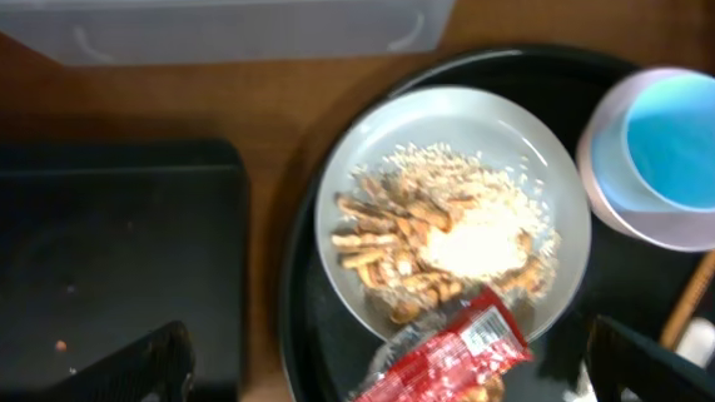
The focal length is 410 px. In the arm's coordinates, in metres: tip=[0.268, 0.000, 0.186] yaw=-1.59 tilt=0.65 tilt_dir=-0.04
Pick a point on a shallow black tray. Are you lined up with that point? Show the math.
Shallow black tray: at (104, 259)
Spot straight below the gripper: (386, 298)
Offset right in the picture ≈ -0.201 m
Offset up in the picture ≈ 0.024 m
Picture right, in the arm's axes = (cos(yaw), sin(yaw)) = (cos(-1.59), sin(-1.59)) = (-0.019, -1.000)
Picture up, in the arm's axes = (-sin(yaw), cos(yaw)) = (1.000, -0.019)
Move = offset right × picture right + offset up × picture up = -0.201 × (-0.019, -1.000) + 0.024 × (1.000, -0.019) = (0.028, 0.201) m
Goal = tip + move = (0.268, 0.000) + (0.028, 0.201) = (0.296, 0.201) m
Distance to move = √(0.028² + 0.201²) = 0.203 m
Lined up (within 0.02 m)? 0.203 ≥ 0.02, so no
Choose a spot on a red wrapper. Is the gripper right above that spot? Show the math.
Red wrapper: at (461, 355)
Spot straight below the gripper: (386, 298)
Offset right in the picture ≈ 0.045 m
Offset up in the picture ≈ -0.030 m
Picture right, in the arm's axes = (cos(yaw), sin(yaw)) = (cos(-1.59), sin(-1.59)) = (-0.019, -1.000)
Picture up, in the arm's axes = (-sin(yaw), cos(yaw)) = (1.000, -0.019)
Move = offset right × picture right + offset up × picture up = 0.045 × (-0.019, -1.000) + (-0.030) × (1.000, -0.019) = (-0.031, -0.044) m
Goal = tip + move = (0.268, 0.000) + (-0.031, -0.044) = (0.237, -0.044) m
Distance to move = √((-0.031)² + (-0.044)²) = 0.054 m
Lined up (within 0.02 m)? 0.054 ≥ 0.02, so no
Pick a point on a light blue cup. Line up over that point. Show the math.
Light blue cup: at (686, 140)
Spot straight below the gripper: (386, 298)
Offset right in the picture ≈ 0.193 m
Offset up in the picture ≈ 0.103 m
Picture right, in the arm's axes = (cos(yaw), sin(yaw)) = (cos(-1.59), sin(-1.59)) = (-0.019, -1.000)
Picture up, in the arm's axes = (-sin(yaw), cos(yaw)) = (1.000, -0.019)
Move = offset right × picture right + offset up × picture up = 0.193 × (-0.019, -1.000) + 0.103 × (1.000, -0.019) = (0.099, -0.195) m
Goal = tip + move = (0.268, 0.000) + (0.099, -0.195) = (0.367, -0.195) m
Distance to move = √(0.099² + (-0.195)²) = 0.219 m
Lined up before the move (within 0.02 m)? 0.219 ≥ 0.02, so no
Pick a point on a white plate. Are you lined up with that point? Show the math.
White plate: at (544, 182)
Spot straight below the gripper: (386, 298)
Offset right in the picture ≈ 0.115 m
Offset up in the picture ≈ 0.084 m
Picture right, in the arm's axes = (cos(yaw), sin(yaw)) = (cos(-1.59), sin(-1.59)) = (-0.019, -1.000)
Picture up, in the arm's axes = (-sin(yaw), cos(yaw)) = (1.000, -0.019)
Move = offset right × picture right + offset up × picture up = 0.115 × (-0.019, -1.000) + 0.084 × (1.000, -0.019) = (0.082, -0.117) m
Goal = tip + move = (0.268, 0.000) + (0.082, -0.117) = (0.350, -0.117) m
Distance to move = √(0.082² + (-0.117)²) = 0.143 m
Lined up (within 0.02 m)? 0.143 ≥ 0.02, so no
